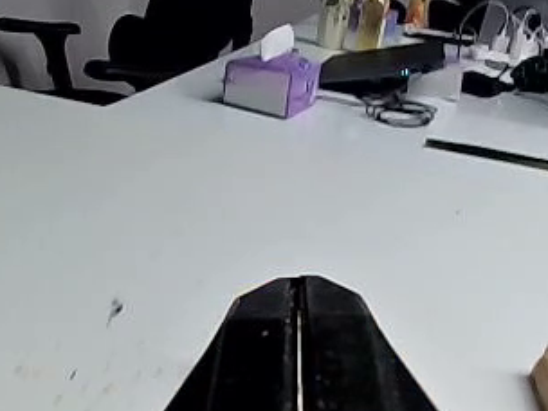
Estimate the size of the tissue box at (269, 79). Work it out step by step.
Actual size ≈ 12.6 cm
Edge pixels: (225, 69), (316, 91)
Size in the image = √((316 − 225)² + (91 − 69)²) = 94 px
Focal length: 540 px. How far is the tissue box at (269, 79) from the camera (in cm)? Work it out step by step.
Distance = focal length × actual size / size in the image = 540 × 12.6 / 94 = 72.4 cm
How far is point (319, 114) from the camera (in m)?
0.741
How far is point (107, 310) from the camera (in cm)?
30.4
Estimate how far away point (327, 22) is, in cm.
119.7
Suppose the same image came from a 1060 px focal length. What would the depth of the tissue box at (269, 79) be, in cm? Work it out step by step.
Distance = focal length × actual size / size in the image = 1060 × 12.6 / 94 = 142.1 cm
